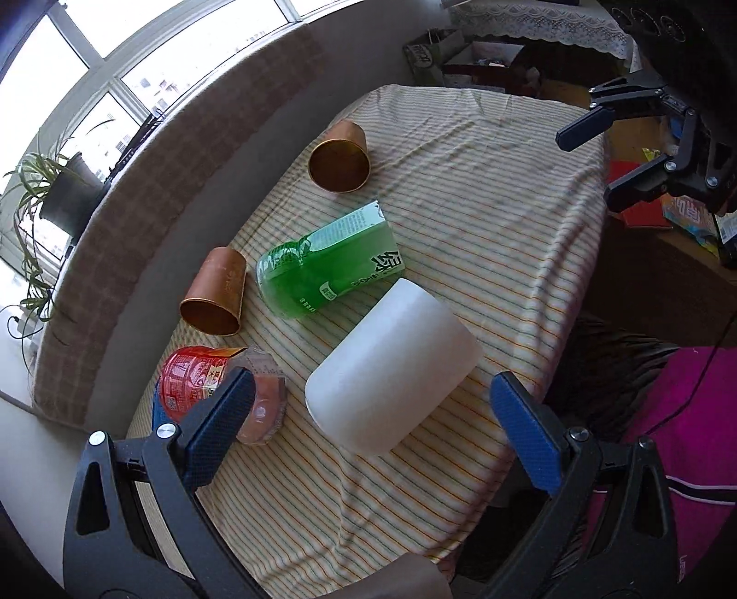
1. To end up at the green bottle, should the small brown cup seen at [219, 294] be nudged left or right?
right
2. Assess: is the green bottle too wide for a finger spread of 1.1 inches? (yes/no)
Yes
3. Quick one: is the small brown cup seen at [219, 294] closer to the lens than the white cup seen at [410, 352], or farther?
farther
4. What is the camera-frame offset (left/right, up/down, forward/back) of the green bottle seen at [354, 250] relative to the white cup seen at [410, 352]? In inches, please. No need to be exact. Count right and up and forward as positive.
(-1, 2, 3)
